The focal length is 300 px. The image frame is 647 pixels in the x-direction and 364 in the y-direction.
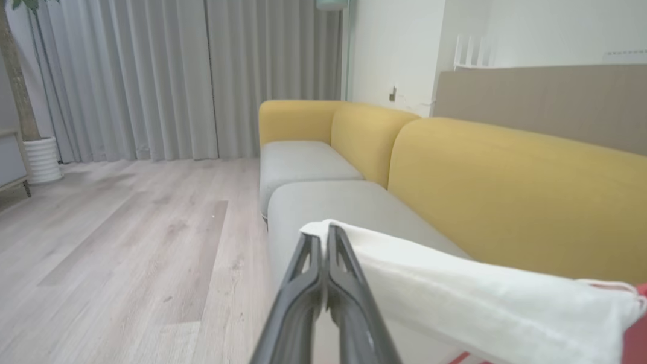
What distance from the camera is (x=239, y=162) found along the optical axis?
129.40 inches

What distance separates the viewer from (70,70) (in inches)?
115.39

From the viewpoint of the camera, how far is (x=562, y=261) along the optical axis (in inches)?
24.34

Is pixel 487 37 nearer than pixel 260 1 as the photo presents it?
Yes

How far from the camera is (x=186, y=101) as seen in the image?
3.242 metres

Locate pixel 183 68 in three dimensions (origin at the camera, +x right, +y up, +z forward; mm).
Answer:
(-1454, 1185, 3138)

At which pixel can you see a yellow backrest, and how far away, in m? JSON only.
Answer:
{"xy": [538, 196], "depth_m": 0.694}

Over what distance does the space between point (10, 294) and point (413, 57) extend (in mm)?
2349

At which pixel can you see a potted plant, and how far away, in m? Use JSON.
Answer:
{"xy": [44, 159], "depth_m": 2.399}

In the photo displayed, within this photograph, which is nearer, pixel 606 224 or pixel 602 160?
pixel 606 224

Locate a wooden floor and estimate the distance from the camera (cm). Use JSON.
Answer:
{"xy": [87, 269], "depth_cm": 129.2}

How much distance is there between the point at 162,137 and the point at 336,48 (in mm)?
2168

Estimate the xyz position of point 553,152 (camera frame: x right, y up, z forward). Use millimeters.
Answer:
(573, 73, 730)

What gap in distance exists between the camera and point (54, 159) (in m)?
2.485

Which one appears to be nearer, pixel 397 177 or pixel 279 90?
pixel 397 177

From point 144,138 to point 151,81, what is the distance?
61.4 centimetres

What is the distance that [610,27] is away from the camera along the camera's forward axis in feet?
3.289

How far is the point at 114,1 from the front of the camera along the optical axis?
286.1 centimetres

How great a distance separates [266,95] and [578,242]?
10.636ft

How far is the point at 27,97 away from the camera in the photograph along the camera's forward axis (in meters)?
2.339
